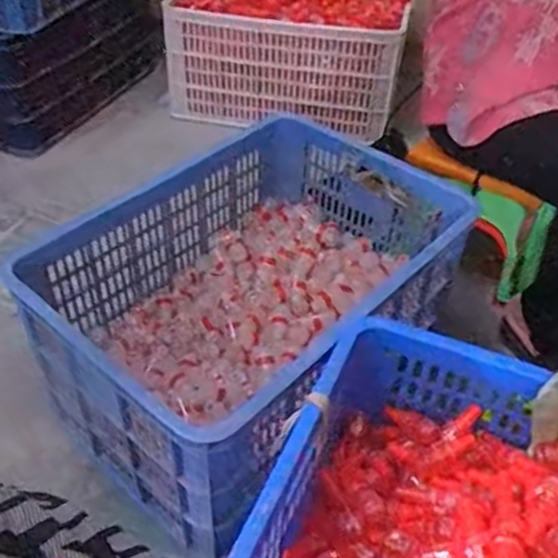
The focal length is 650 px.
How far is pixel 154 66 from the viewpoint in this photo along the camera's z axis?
68.92 inches

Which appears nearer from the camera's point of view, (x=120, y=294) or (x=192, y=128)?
(x=120, y=294)

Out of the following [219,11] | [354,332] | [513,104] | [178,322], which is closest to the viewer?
[354,332]

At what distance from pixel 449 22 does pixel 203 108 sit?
81.2 centimetres

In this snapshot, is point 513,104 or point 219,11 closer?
point 513,104

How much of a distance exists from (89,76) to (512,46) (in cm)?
113.4

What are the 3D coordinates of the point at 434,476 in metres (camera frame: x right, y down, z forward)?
(0.185, 0.235, 0.790)

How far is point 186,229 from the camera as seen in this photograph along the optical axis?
114.4 centimetres

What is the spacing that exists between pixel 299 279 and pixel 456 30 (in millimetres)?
487

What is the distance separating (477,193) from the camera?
1148mm

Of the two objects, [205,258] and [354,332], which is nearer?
[354,332]

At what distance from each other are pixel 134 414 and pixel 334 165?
2.096 ft

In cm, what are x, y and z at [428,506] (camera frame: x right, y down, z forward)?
(17.2, 26.3, 76.5)

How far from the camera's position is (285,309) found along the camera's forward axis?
112.2 cm

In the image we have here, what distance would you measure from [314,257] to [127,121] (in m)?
0.88

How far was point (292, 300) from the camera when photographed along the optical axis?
1126 mm

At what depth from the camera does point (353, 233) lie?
1210 mm

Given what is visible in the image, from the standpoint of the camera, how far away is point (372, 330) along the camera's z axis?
2.635ft

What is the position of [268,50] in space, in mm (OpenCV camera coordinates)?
(-26, -549, 1558)

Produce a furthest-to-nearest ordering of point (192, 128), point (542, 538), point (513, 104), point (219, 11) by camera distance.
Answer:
point (192, 128) → point (219, 11) → point (513, 104) → point (542, 538)

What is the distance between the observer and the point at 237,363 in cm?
105.7

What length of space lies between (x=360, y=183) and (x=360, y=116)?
0.54 metres

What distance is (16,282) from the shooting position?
896 millimetres
